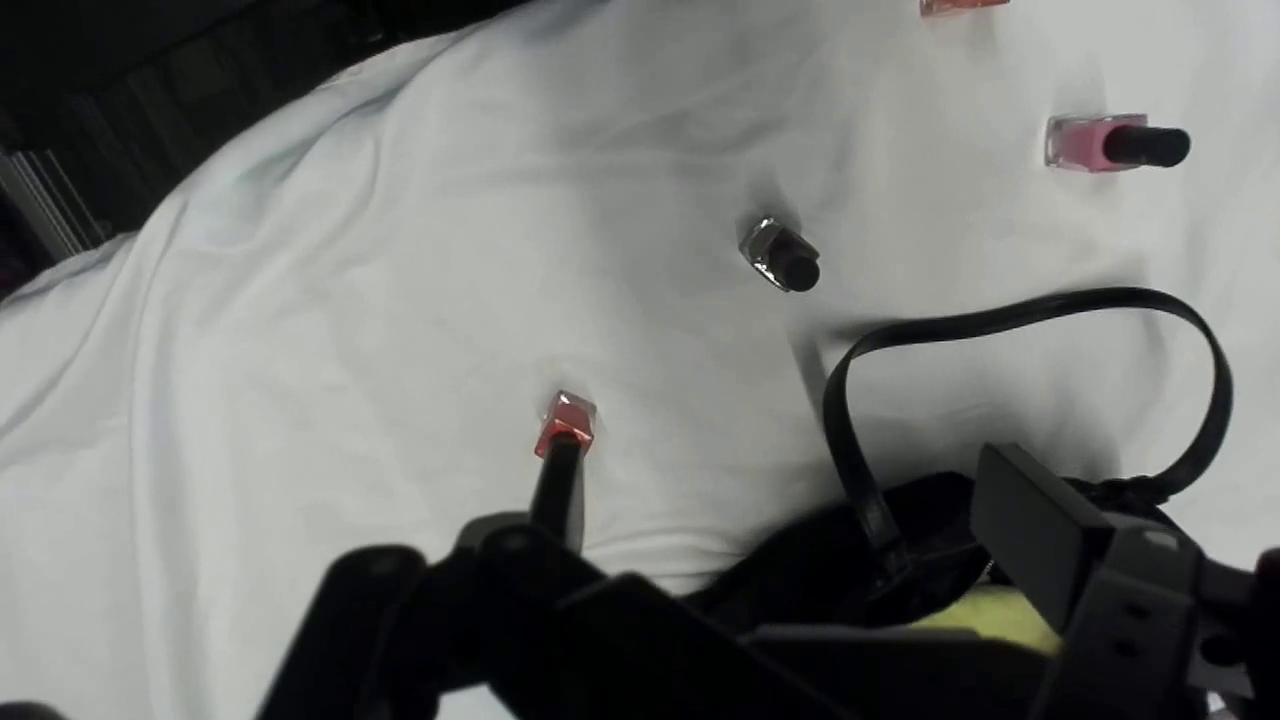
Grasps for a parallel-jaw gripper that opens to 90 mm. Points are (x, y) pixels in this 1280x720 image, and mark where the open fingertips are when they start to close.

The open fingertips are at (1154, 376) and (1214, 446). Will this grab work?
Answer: Yes

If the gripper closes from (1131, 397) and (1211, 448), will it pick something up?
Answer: Yes

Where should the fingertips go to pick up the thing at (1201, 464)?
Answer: [[1129, 438], [1168, 461]]

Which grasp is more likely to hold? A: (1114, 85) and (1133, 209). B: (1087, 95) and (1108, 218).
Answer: A

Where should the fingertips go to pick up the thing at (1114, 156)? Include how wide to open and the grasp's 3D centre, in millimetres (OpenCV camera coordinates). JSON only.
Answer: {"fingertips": [[1108, 176], [1156, 116]], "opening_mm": 33, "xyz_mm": [241, -108, 363]}

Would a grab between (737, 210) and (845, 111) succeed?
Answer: No

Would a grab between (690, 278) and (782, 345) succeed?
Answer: No

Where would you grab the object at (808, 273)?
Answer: [[751, 286], [817, 223]]

